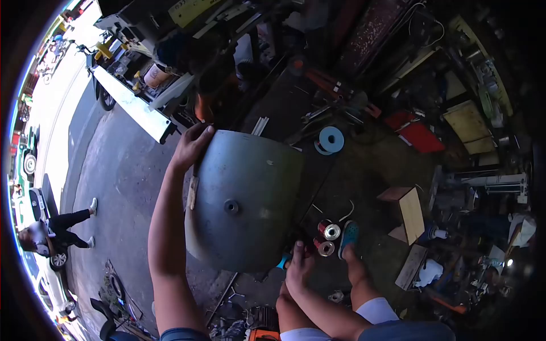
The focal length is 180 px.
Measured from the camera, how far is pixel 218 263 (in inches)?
13.35

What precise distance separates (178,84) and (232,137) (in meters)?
0.234

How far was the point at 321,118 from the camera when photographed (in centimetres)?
67.7

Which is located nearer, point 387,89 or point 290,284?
point 290,284

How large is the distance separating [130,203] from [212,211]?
123.5 cm

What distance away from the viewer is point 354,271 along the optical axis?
71.0 centimetres

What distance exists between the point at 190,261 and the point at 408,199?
1469 millimetres

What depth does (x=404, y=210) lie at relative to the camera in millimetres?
819

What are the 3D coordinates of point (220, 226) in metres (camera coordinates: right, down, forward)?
(-0.118, 0.112, 0.342)

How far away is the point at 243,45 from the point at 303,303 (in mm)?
1475

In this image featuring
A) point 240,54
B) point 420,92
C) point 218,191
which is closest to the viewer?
point 218,191

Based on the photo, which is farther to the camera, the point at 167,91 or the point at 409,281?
the point at 409,281

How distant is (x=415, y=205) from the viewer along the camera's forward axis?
81.5 cm

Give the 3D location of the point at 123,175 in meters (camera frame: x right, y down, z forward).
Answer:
(-1.194, 0.018, 0.967)

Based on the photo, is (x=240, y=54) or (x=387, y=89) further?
(x=240, y=54)

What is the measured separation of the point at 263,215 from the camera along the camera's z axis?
361mm

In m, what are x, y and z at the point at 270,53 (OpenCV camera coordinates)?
(-0.040, -0.750, 0.914)

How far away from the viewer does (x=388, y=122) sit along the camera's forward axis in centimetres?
100.9

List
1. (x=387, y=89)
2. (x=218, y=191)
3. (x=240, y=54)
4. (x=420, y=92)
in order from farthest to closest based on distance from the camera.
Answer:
(x=240, y=54), (x=387, y=89), (x=420, y=92), (x=218, y=191)

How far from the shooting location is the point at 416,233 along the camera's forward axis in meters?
0.805

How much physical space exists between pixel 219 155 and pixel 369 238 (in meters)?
1.172

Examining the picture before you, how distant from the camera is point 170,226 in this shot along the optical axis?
29.0 cm

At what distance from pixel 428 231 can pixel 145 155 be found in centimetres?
222.7
